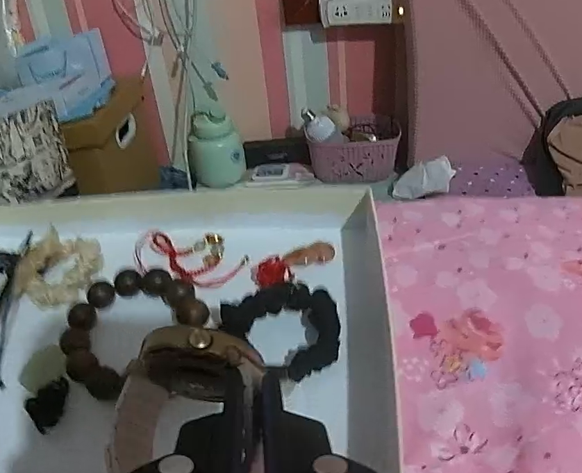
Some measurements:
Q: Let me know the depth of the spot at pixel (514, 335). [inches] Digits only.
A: 8.5
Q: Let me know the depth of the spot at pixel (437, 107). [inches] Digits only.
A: 30.3
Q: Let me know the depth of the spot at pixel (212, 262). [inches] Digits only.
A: 10.9
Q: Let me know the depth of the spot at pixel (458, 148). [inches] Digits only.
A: 32.2
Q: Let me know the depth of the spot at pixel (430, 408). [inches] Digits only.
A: 7.6
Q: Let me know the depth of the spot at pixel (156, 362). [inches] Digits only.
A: 4.7
